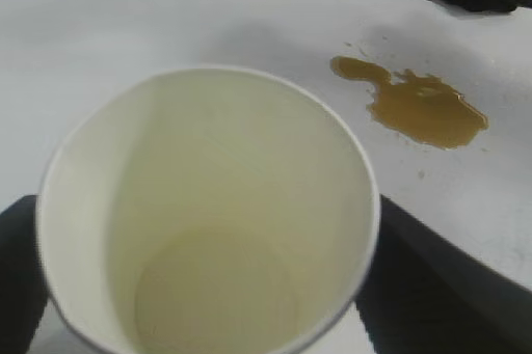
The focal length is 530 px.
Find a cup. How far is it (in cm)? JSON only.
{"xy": [182, 281], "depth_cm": 18.0}
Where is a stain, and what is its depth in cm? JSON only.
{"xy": [424, 108], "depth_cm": 29.0}
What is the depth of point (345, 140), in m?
0.130
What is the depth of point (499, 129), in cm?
28.3
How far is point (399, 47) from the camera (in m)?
0.335
